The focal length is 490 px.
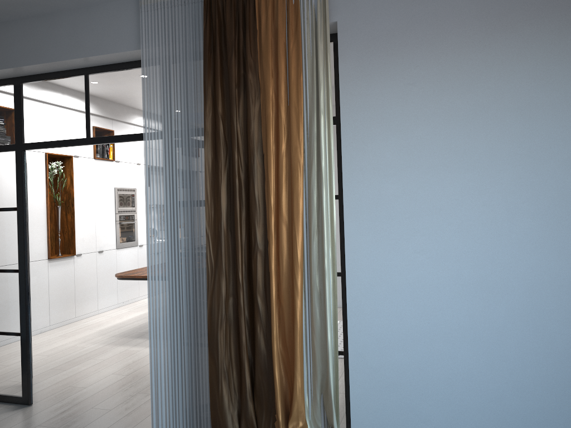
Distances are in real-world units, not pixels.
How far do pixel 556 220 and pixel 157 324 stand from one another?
256 cm

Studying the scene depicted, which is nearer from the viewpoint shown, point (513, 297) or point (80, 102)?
point (513, 297)

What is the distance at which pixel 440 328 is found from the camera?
9.47ft

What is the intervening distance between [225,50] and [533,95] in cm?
186

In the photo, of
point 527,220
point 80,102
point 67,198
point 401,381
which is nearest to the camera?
point 527,220

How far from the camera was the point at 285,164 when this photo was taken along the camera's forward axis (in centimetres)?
308

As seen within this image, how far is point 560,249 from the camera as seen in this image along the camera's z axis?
8.86 ft

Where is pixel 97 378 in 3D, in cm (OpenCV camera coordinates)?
(-178, 167, 466)

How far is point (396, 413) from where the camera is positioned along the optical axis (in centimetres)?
296

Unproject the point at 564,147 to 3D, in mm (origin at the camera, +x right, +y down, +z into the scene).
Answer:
(1518, -293, 2695)

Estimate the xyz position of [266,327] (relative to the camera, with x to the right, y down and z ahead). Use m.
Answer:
(-0.12, 0.79, 3.09)

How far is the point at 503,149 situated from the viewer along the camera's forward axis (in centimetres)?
279

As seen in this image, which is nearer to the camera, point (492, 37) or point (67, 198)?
point (492, 37)

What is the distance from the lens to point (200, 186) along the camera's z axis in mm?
3311

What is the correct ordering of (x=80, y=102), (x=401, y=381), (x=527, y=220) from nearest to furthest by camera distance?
(x=527, y=220) → (x=401, y=381) → (x=80, y=102)

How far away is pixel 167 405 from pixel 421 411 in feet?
5.48

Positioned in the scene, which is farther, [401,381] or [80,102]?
[80,102]

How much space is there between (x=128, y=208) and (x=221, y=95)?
18.9 ft

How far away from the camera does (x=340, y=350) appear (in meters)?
3.29

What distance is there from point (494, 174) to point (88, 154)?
6295mm

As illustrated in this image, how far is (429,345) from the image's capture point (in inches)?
114

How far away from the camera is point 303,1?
3.09 meters

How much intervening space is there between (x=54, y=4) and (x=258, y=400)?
3095 mm
